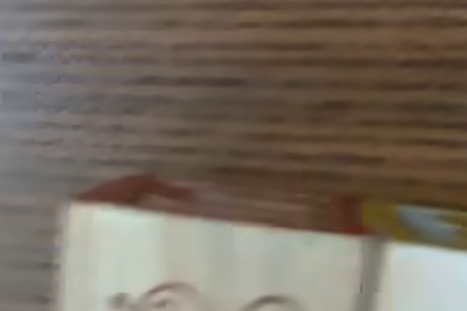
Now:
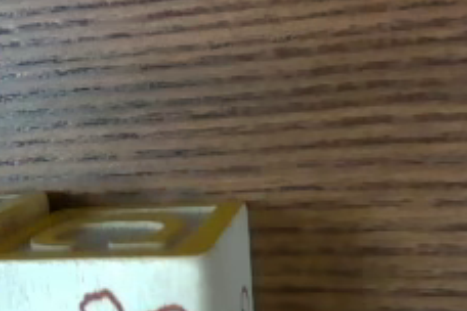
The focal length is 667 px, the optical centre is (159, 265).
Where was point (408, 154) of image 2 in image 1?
out of view
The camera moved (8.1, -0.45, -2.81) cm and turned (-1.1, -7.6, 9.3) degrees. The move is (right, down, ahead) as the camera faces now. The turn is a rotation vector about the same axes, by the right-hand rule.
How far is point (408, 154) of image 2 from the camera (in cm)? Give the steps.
Same point in image 1: out of view, so can't triangulate
Estimated depth ≈ 8.8 cm
